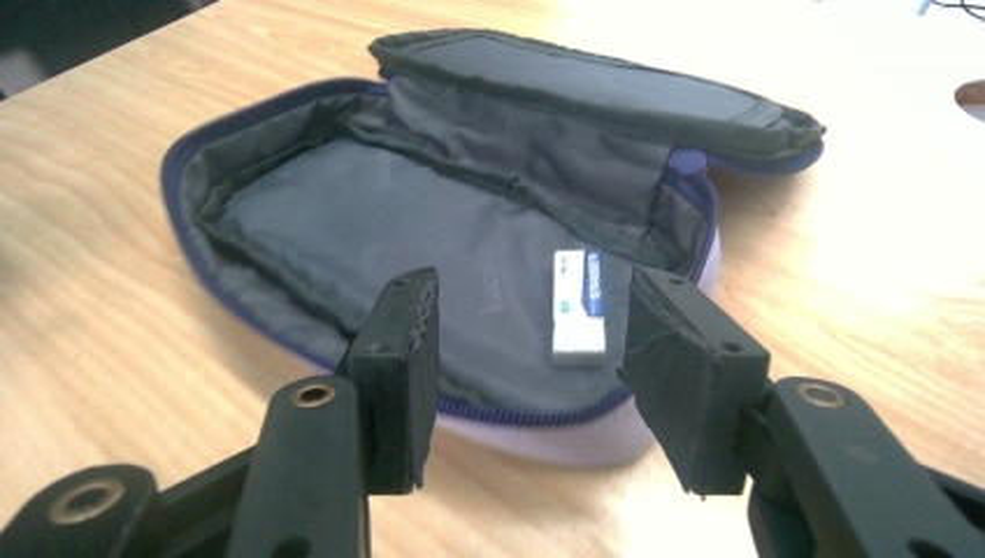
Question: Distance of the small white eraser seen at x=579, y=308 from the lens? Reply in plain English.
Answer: The camera is 17 centimetres from the small white eraser seen at x=579, y=308.

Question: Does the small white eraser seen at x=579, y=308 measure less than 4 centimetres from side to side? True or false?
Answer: True

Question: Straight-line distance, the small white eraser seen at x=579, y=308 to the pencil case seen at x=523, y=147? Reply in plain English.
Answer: Just about 9 centimetres.

